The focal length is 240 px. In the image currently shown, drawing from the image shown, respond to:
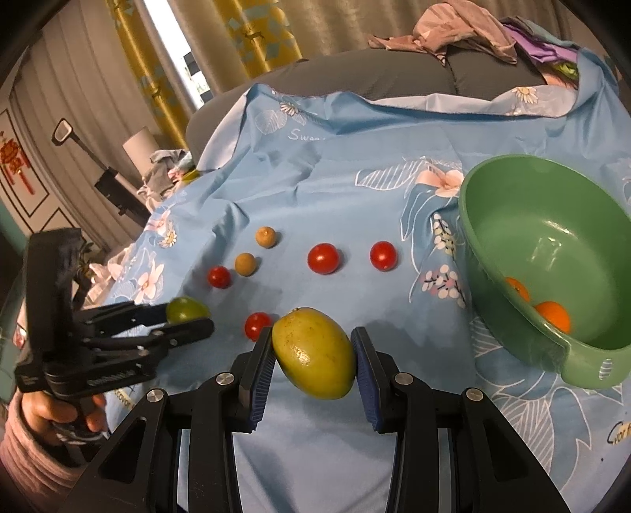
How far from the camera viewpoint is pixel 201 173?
67.9 centimetres

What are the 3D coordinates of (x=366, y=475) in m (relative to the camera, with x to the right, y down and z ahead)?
(0.034, 0.134, 0.115)

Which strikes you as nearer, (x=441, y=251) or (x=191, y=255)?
(x=441, y=251)

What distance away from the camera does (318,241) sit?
28.3cm

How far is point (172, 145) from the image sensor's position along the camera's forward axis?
3.355ft

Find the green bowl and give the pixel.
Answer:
[559,236]

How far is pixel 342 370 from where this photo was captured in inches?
3.72

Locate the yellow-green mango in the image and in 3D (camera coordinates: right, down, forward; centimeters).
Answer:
(315,355), at (0.1, 3.4, 9.4)

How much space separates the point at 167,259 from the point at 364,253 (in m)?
0.33

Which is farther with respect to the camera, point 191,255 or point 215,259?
point 191,255

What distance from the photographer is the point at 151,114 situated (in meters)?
0.87

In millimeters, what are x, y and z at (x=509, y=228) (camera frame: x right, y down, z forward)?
(206, -45, 193)

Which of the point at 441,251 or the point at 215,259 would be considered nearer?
the point at 441,251

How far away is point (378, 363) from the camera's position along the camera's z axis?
0.285ft

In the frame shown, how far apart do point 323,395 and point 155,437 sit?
0.07m

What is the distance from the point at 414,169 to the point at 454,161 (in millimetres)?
90

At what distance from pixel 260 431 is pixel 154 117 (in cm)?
143.5

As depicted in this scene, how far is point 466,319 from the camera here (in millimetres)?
138

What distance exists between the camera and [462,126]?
369 mm
